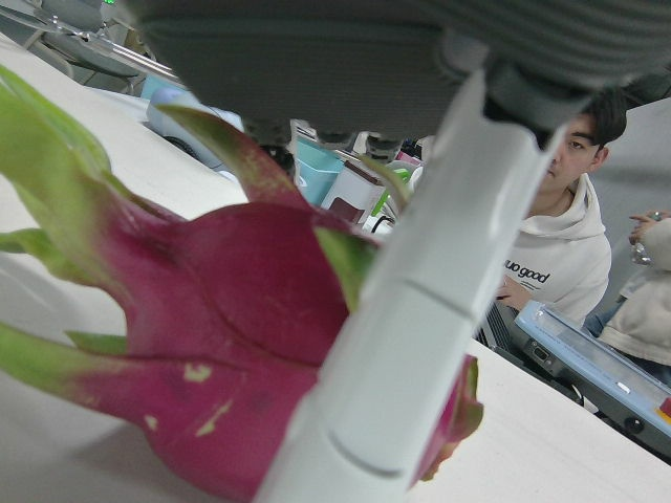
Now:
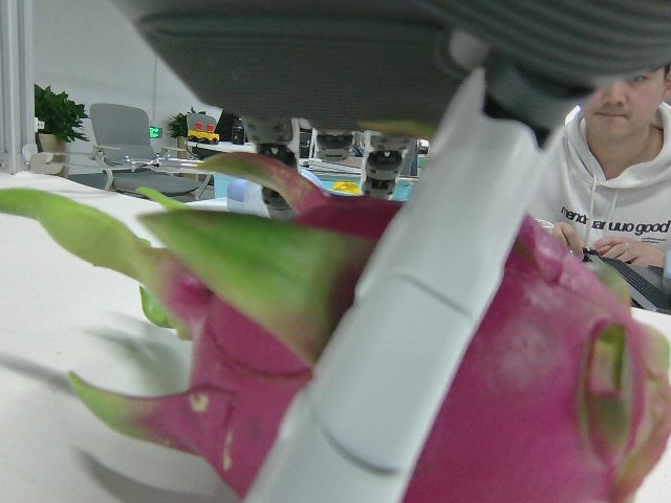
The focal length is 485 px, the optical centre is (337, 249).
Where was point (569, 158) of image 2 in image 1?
hidden
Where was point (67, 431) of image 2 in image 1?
out of view
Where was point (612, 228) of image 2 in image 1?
hidden
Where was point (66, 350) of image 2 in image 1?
out of view
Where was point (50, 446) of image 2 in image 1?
out of view
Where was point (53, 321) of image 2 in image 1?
out of view
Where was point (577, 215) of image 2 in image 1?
hidden
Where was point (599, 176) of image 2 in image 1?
hidden
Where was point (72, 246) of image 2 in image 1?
out of view
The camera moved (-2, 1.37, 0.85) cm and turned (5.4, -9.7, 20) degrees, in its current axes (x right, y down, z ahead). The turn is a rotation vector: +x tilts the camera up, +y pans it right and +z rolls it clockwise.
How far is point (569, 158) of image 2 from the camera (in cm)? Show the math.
Match in image 1: hidden, so can't triangulate
Estimated depth ≈ 111.3 cm
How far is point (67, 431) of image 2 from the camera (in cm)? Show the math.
Match in image 1: out of view, so can't triangulate
Estimated depth ≈ 17.1 cm
